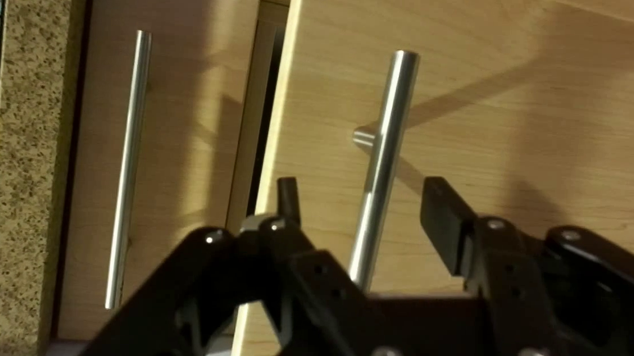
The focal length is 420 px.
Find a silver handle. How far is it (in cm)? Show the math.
Location: (131, 148)
Edges: (111, 309), (145, 31)
Size in pixels = √((145 - 111)² + (309 - 31)²) = 280 px
Actual size ≈ 20.6 cm
Distance from the camera = focal length × actual size / size in pixels = 420 × 20.6 / 280 = 30.9 cm
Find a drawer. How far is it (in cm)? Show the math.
Location: (199, 17)
Edges: (75, 148), (233, 167)
Size in pixels = √((233 - 75)² + (167 - 148)²) = 159 px
Actual size ≈ 12.2 cm
Distance from the camera = focal length × actual size / size in pixels = 420 × 12.2 / 159 = 32.2 cm
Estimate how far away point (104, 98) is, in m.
0.317
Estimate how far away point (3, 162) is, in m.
0.283
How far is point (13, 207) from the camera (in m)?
0.288
